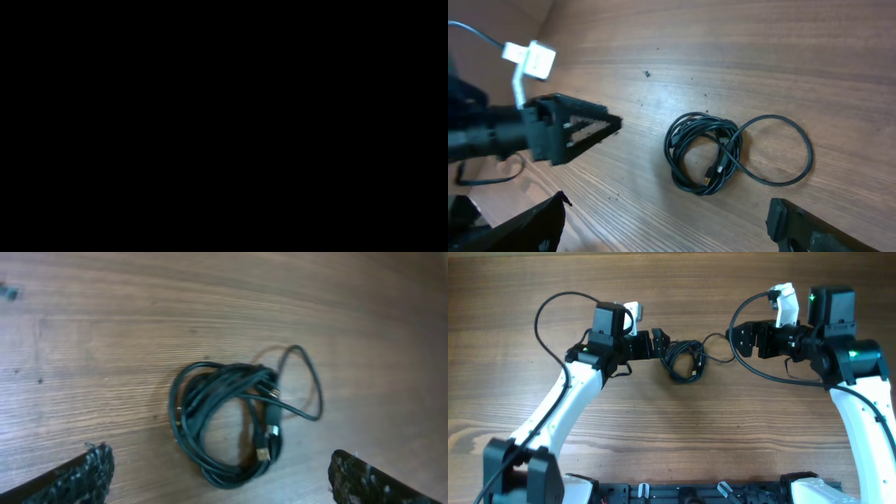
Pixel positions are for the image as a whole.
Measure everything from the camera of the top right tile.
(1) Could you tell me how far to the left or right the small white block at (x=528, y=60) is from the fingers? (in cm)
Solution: It comes to 15.8cm to the left.
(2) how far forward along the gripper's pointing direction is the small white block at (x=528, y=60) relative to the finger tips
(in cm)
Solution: Close to 18.4cm.
